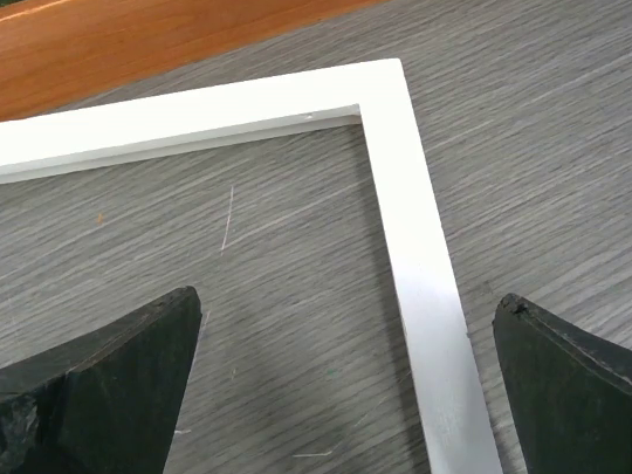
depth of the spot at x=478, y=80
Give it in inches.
8.7 inches
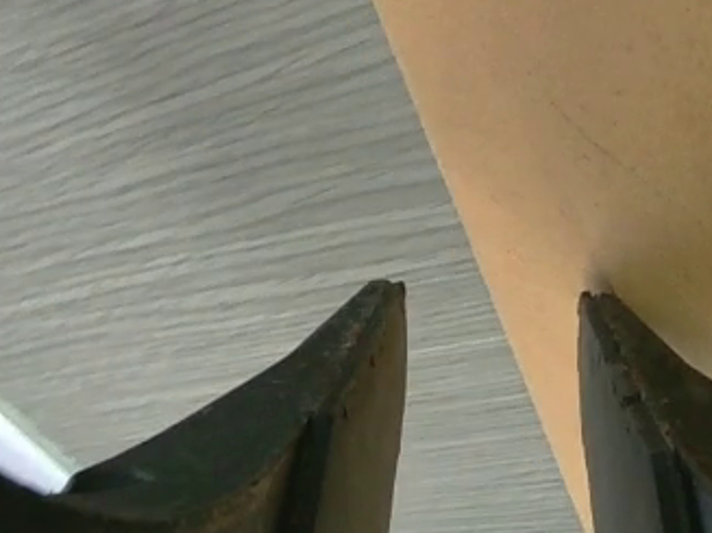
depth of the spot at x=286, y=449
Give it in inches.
3.3 inches
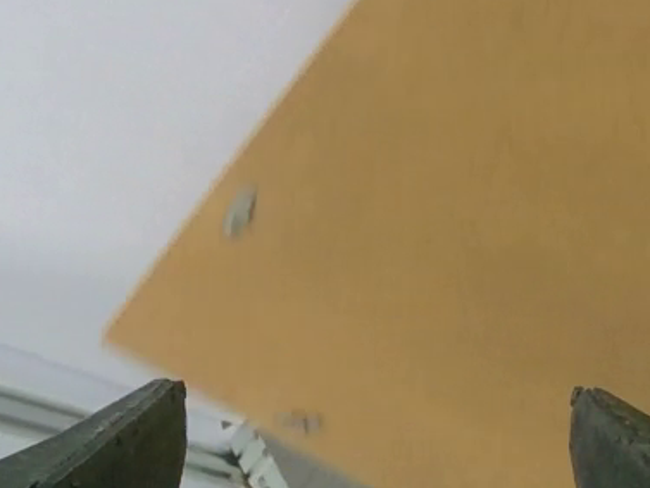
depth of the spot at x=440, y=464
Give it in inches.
12.5 inches
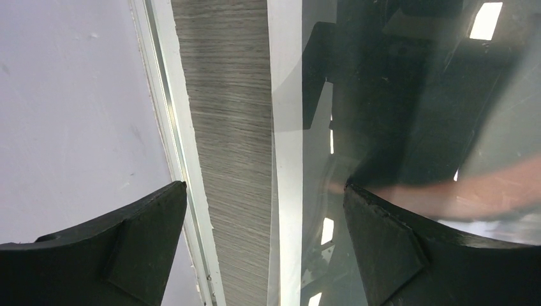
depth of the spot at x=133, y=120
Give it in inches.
9.8 inches
